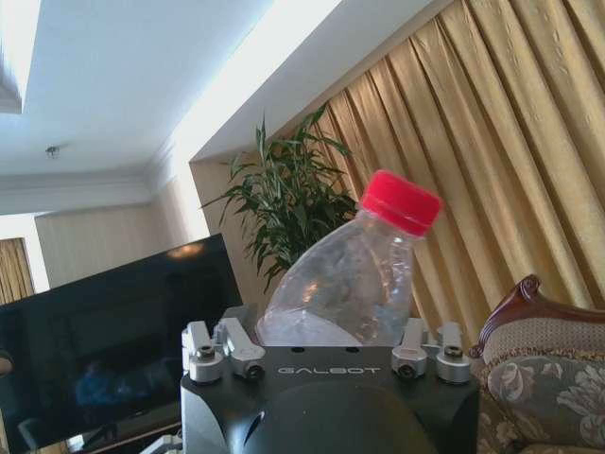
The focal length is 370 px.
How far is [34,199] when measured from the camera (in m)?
2.833

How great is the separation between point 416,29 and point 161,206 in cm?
239.0

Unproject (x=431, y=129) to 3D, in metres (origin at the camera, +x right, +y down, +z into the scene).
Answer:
(0.804, -0.610, 2.234)

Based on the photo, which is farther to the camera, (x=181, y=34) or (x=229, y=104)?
(x=229, y=104)

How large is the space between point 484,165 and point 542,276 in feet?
2.160

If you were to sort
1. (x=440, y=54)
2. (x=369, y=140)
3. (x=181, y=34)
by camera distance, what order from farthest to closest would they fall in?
(x=369, y=140) > (x=440, y=54) > (x=181, y=34)

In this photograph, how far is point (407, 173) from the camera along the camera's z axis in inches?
93.11

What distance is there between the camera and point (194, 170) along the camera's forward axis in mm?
2806

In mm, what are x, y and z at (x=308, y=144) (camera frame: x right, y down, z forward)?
(70, -602, 2607)

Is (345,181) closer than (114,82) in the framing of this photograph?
No

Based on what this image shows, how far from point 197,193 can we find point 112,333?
1.112 metres

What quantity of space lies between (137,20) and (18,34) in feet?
1.668

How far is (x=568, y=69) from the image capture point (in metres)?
1.722

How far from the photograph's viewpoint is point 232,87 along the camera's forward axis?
2248mm

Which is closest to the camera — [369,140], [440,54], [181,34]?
[181,34]

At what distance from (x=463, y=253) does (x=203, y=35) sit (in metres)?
1.905

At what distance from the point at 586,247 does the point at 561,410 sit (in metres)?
0.943

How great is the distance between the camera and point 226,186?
2.909 m

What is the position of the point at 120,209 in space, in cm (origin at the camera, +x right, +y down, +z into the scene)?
(-156.6, -17.9, 324.0)

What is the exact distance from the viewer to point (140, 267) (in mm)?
2327

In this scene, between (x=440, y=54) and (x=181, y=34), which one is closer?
(x=181, y=34)

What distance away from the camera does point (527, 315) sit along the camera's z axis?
1479mm

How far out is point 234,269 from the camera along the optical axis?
2.774 metres
